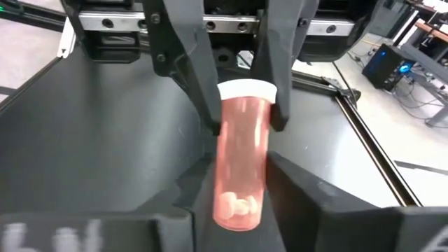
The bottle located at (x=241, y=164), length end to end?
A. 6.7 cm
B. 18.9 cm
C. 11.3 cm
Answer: A
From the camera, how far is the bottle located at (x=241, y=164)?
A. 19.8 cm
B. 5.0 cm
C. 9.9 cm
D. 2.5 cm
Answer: C
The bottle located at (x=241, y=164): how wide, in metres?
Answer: 0.022 m.
